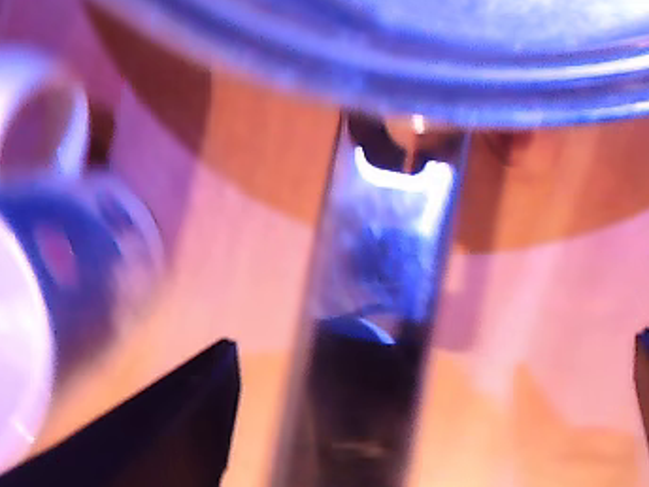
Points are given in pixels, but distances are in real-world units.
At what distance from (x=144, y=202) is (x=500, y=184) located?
0.115 m

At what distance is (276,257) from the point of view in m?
0.276

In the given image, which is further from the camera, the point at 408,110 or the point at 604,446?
the point at 604,446

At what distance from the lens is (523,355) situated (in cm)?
26.4

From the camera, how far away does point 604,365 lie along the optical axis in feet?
0.849

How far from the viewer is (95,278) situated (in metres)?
0.238

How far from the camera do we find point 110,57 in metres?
0.277

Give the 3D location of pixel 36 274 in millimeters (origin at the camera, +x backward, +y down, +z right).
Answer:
(-213, 7, -68)

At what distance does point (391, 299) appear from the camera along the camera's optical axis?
17.2 centimetres

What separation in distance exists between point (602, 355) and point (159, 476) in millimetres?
185

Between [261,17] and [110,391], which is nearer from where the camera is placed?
[261,17]

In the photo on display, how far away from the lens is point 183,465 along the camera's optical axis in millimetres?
113

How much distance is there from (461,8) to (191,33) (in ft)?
0.413

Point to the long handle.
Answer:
(365, 410)

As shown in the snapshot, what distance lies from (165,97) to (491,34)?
105 mm

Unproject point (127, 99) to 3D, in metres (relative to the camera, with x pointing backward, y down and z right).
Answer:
(-0.278, -0.046, -0.063)

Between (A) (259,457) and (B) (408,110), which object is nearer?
(B) (408,110)

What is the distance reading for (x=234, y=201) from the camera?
0.276m
